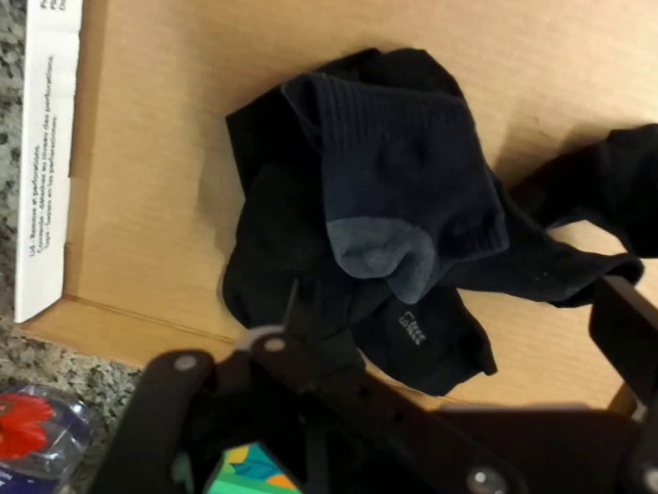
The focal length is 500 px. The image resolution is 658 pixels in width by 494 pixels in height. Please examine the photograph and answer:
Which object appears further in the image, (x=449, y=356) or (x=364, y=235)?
(x=449, y=356)

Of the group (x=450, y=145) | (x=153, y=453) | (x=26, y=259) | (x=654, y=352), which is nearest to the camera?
(x=153, y=453)

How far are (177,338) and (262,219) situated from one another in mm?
111

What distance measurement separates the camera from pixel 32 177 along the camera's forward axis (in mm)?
276

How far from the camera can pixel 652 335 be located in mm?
121

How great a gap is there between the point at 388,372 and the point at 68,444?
21.9cm

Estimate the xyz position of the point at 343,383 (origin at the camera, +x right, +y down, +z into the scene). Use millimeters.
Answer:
(3, 26, 94)

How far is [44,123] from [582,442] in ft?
0.932

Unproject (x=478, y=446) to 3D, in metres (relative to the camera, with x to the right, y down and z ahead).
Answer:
(0.022, 0.030, 0.074)

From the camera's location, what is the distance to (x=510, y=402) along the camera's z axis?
34.1 centimetres

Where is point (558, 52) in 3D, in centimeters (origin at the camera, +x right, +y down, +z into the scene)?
(11.9, -10.1, 25.4)

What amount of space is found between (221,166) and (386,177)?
0.375ft

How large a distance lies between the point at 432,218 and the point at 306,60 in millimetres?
114

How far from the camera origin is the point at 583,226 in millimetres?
287

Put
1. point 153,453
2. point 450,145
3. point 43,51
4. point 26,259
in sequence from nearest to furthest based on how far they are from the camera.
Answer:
point 153,453
point 450,145
point 43,51
point 26,259

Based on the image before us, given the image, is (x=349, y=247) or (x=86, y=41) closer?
(x=349, y=247)

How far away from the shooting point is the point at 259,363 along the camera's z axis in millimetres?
111

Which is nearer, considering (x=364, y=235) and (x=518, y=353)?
(x=364, y=235)

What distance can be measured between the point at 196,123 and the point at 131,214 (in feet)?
0.228

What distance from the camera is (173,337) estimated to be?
32.2 cm

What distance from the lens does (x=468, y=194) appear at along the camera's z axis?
8.57 inches

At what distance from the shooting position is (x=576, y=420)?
90 millimetres

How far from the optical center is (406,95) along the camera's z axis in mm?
215
